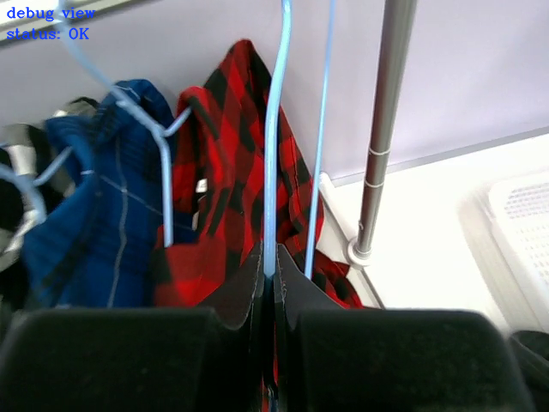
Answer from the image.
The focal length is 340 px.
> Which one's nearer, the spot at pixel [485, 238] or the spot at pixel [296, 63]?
spot at pixel [296, 63]
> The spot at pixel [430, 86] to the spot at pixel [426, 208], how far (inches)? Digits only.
9.0
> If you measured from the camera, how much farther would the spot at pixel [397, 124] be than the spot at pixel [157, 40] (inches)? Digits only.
8.9
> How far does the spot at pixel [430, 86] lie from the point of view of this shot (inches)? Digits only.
21.5
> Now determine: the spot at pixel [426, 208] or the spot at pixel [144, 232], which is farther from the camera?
spot at pixel [426, 208]
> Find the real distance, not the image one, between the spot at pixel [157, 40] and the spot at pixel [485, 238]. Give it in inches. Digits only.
24.2
